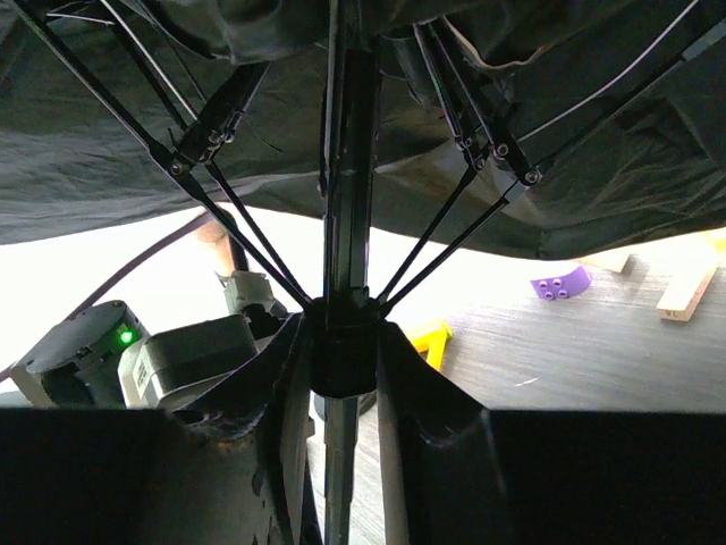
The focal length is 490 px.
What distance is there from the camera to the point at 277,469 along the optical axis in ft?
0.276

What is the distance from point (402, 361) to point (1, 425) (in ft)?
0.266

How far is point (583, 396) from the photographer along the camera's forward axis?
442 mm

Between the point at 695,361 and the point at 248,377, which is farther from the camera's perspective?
the point at 695,361

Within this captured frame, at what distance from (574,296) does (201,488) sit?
21.80 inches

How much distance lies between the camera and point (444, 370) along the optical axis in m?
0.577

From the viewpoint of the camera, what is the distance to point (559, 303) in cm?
55.0

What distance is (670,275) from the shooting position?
0.487 metres

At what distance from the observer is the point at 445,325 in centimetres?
62.8

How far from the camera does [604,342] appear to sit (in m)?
0.474

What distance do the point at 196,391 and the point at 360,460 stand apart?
40.0 centimetres

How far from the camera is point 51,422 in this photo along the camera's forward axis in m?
0.033

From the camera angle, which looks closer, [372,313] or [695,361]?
[372,313]

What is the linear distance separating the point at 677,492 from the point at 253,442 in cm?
4.8

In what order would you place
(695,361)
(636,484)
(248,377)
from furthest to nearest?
(695,361) → (248,377) → (636,484)

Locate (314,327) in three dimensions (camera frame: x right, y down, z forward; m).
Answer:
(-0.013, 0.015, 0.135)

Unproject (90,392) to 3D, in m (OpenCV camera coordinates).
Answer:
(-0.136, 0.060, 0.240)

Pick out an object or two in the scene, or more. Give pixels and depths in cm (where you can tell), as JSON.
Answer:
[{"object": "shaft", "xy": [347, 170], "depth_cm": 12.3}, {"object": "purple brick", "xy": [560, 284], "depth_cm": 54.5}, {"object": "wooden block", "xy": [687, 293], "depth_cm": 44.5}, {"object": "ribs", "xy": [211, 182]}]
